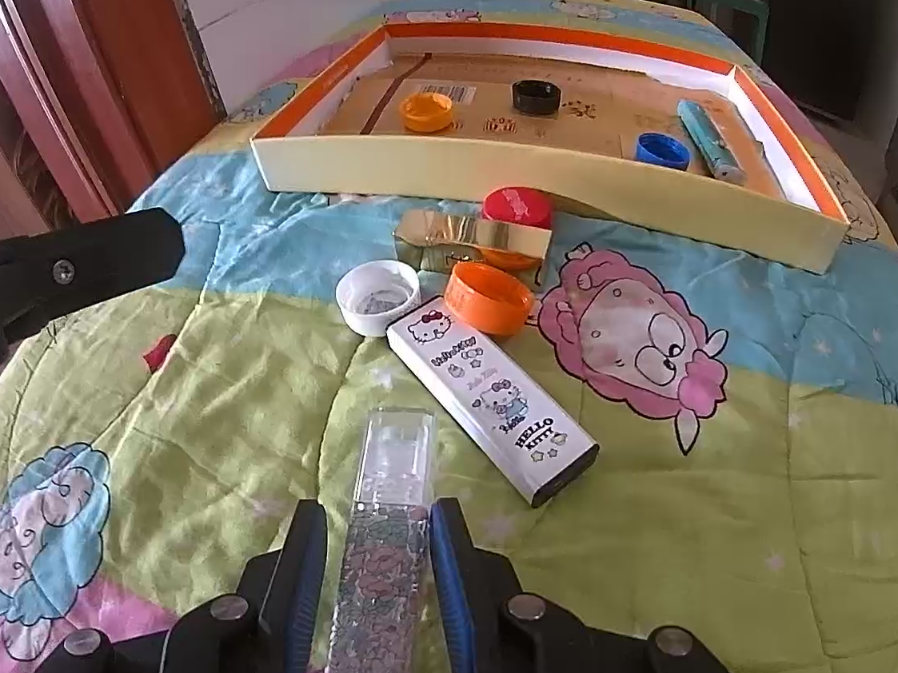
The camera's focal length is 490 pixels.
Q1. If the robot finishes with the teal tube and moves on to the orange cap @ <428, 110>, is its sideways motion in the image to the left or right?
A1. left

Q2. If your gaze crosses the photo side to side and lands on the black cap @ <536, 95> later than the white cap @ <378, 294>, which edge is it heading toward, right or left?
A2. right

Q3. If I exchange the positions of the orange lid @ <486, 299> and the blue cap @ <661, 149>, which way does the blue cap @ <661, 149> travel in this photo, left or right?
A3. left

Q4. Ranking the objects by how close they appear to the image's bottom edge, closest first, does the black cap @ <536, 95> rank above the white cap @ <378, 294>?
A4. no

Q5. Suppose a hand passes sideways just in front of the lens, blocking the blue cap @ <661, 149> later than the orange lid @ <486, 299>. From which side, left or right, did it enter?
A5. left

